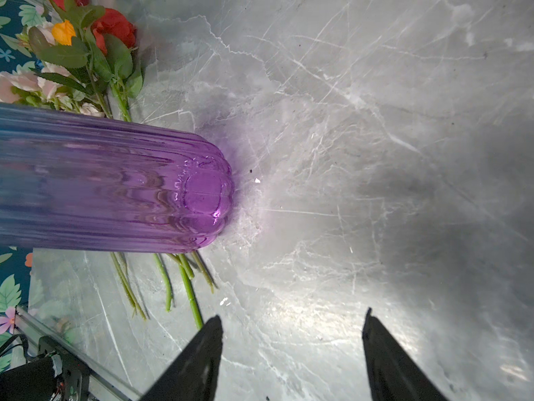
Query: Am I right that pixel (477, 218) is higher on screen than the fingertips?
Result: Yes.
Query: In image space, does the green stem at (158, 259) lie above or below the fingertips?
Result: Above.
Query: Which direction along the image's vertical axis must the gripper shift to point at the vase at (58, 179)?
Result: up
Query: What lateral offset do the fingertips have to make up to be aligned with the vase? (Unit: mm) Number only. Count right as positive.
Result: -138
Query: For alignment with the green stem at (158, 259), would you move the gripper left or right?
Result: left
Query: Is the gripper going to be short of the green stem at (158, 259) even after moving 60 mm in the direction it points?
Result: Yes.
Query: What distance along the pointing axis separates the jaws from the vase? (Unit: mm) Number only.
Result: 68
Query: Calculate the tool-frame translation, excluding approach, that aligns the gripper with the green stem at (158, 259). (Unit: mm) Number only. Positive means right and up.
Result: -155, -98
